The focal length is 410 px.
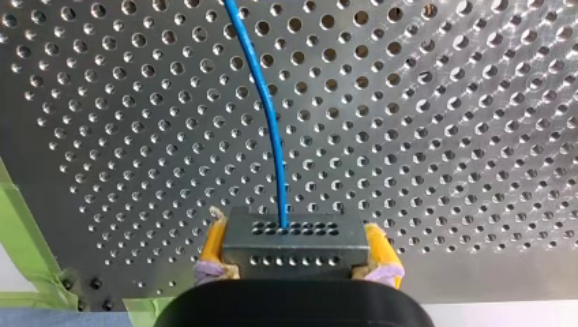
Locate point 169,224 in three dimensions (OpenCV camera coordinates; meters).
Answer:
(-0.102, 0.041, 0.346)

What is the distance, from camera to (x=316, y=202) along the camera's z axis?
325mm

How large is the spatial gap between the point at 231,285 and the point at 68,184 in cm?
29.6

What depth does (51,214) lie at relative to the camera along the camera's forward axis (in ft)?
1.143

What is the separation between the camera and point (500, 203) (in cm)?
31.6

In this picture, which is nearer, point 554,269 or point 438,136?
point 438,136

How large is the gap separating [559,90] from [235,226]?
249mm

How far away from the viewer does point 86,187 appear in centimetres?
33.0

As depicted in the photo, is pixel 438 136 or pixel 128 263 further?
pixel 128 263

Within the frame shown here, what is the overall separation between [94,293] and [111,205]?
117mm

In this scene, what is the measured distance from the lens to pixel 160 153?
1.012ft

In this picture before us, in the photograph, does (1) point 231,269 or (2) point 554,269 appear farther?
(2) point 554,269

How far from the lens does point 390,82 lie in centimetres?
27.2

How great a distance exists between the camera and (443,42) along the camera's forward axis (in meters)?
0.254

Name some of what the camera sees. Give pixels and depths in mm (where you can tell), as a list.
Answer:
- blue cable (269, 115)
- grey perforated connector block (293, 251): 115 mm

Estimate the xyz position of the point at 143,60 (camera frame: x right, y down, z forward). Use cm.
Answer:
(-9.6, -7.5, 27.0)

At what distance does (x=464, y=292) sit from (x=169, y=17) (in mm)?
328

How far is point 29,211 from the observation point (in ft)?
1.142
